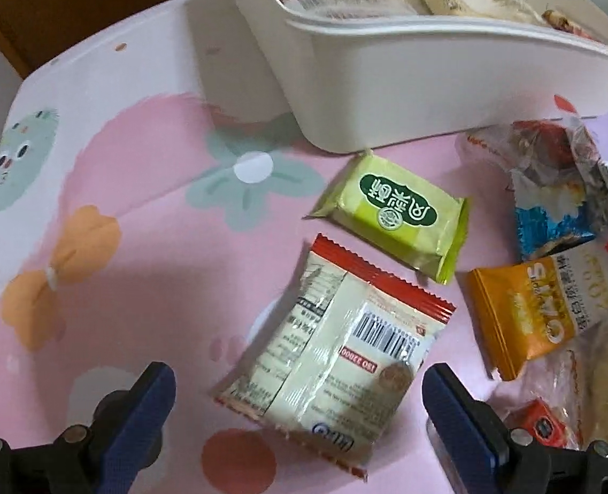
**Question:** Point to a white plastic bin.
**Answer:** [430, 75]

